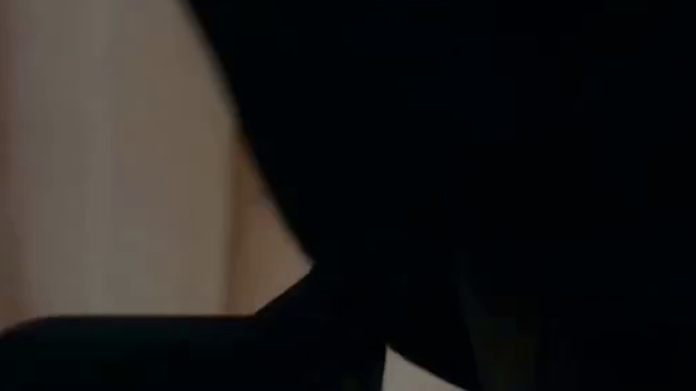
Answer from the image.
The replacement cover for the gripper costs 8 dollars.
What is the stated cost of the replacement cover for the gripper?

The stated cost of the replacement cover is 8 dollars.

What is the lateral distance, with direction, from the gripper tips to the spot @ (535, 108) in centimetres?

3 cm right

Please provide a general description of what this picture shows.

The picture is a dim, blurry close-up in which large, nearly black shapes cover most of the view, with a brownish-beige, vertically banded background visible at the left.

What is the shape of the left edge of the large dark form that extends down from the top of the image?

The edge is a smooth, gently curving diagonal that slopes down towards the right.

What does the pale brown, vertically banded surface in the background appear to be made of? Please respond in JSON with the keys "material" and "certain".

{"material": "possibly wood or fabric", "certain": false}

